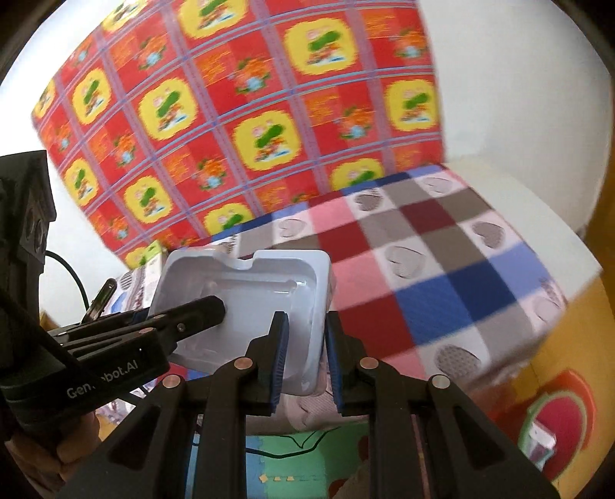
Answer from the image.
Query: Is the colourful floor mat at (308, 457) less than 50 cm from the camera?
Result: no
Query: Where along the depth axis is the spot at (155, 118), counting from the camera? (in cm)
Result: Around 31.8 cm.
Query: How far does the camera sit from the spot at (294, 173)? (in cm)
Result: 44.7 cm from the camera.
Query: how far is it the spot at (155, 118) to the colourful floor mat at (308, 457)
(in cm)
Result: Roughly 113.2 cm.
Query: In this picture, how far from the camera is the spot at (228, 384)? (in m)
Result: Looks like 0.064 m.
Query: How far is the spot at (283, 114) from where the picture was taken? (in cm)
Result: I'd say 36.4 cm.
